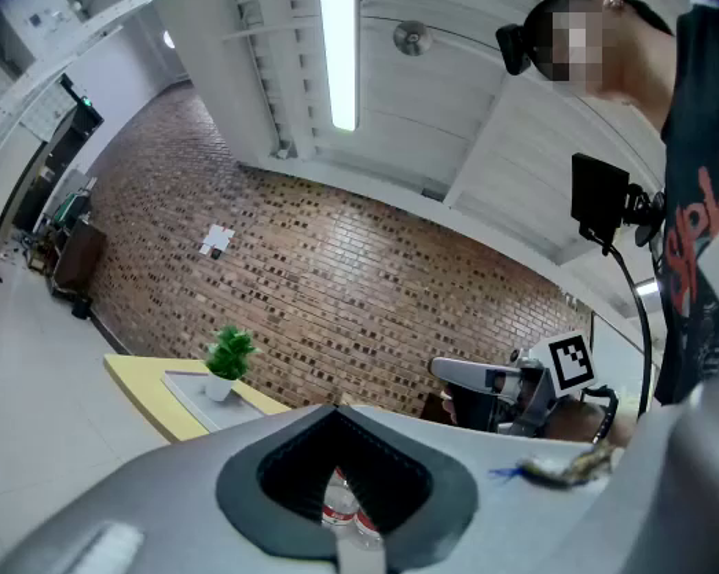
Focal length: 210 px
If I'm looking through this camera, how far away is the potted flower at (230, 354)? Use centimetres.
The potted flower at (230, 354) sits about 66.6 centimetres away.
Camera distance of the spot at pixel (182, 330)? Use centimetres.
It's about 153.8 centimetres away.
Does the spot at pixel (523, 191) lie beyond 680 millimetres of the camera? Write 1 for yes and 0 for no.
1
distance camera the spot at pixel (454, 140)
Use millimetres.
That's 1599 millimetres.
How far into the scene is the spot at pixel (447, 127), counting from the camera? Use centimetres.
About 151.6 centimetres.
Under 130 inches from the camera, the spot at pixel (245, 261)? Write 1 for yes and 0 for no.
1
